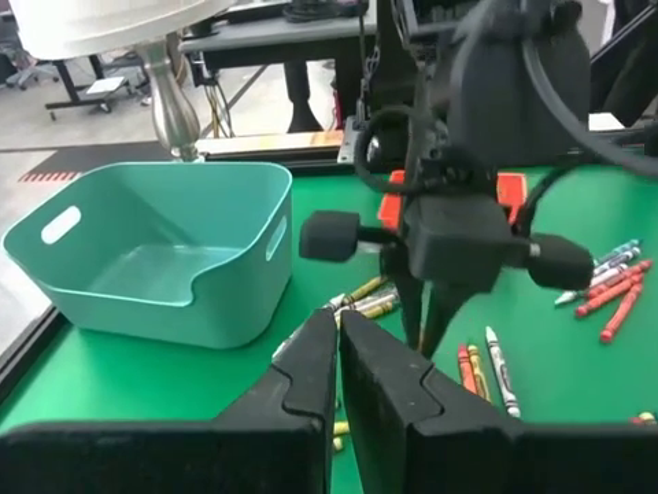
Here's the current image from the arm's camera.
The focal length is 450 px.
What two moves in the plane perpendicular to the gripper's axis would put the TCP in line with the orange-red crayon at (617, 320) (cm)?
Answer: 27.3 cm right; 13.5 cm down
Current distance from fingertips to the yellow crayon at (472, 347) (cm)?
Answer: 32.3 cm
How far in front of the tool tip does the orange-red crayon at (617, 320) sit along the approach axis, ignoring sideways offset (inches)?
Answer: 9.8 in
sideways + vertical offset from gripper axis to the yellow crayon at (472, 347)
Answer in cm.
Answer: 14.3 cm right; 15.8 cm down
